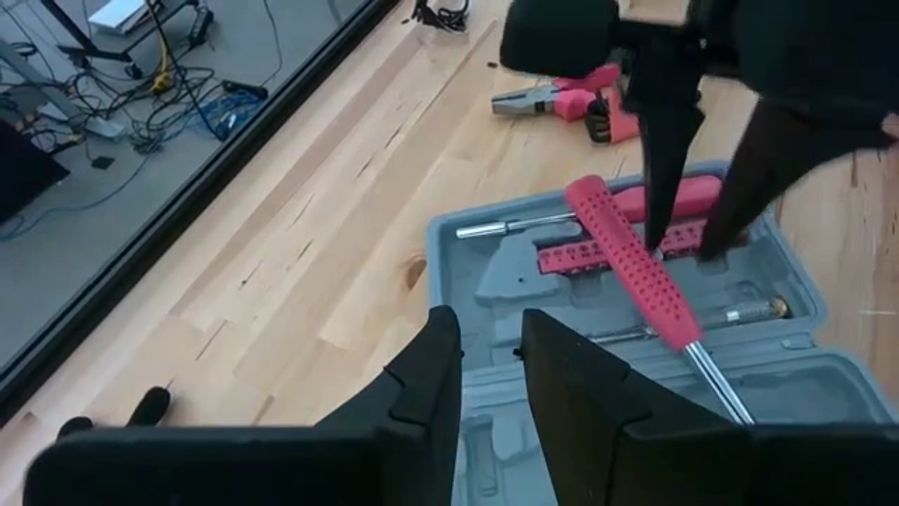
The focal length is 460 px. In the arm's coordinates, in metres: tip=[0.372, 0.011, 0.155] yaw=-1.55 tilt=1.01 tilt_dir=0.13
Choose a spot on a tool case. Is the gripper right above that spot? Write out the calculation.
Tool case: at (801, 381)
Where the gripper would land: (524, 477)
Offset right in the picture: about 0.145 m
Offset up in the picture: about 0.039 m
Picture right, in the arm's axes = (cos(yaw), sin(yaw)) = (cos(-1.55), sin(-1.55)) = (0.021, -1.000)
Picture up, in the arm's axes = (-sin(yaw), cos(yaw)) = (1.000, 0.021)
Move = offset right * picture right + offset up * picture up = 0.145 * (0.021, -1.000) + 0.039 * (1.000, 0.021) = (0.042, -0.144) m
New position = tip + move = (0.372, 0.011) + (0.042, -0.144) = (0.414, -0.133) m
Length of the move = sqrt(0.042^2 + (-0.144)^2) = 0.150 m
Lined up (within 0.02 m)? 0.150 >= 0.02, so no
